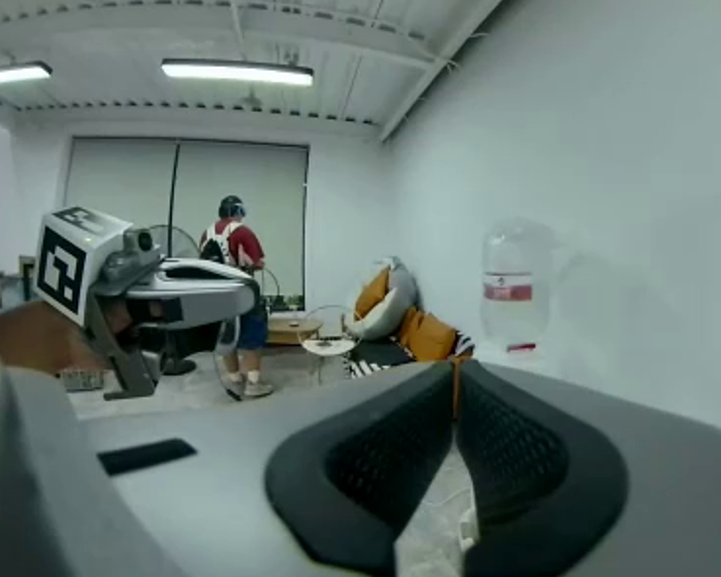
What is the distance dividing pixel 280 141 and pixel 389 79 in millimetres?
1847

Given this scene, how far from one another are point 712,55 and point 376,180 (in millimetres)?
3859

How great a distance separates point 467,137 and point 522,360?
1563 millimetres

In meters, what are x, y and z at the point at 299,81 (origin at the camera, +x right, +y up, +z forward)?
(-0.591, 1.591, 2.082)

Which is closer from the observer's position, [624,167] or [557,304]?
[624,167]

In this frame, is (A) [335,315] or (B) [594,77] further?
(A) [335,315]

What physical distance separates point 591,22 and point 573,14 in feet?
0.471

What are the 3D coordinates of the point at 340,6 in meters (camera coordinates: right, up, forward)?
(-0.307, 1.934, 1.583)

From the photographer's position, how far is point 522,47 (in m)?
1.089

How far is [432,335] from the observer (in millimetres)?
2122

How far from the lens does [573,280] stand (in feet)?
3.306

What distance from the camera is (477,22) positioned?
4.254 ft

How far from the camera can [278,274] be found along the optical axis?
411.7 cm

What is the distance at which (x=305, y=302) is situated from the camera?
13.266 ft

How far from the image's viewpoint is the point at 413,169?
293.1 centimetres

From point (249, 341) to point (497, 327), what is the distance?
2238 mm

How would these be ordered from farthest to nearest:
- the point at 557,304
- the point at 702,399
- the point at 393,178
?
the point at 393,178 → the point at 557,304 → the point at 702,399

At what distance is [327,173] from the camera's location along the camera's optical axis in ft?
12.743

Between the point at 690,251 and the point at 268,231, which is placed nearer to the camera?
the point at 690,251

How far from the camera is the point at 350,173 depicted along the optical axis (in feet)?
12.805

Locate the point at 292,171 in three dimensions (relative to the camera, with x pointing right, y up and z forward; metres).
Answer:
(-1.000, 1.549, 3.988)

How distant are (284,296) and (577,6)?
410.2 cm

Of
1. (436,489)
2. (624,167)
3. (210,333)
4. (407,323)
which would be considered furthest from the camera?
(407,323)
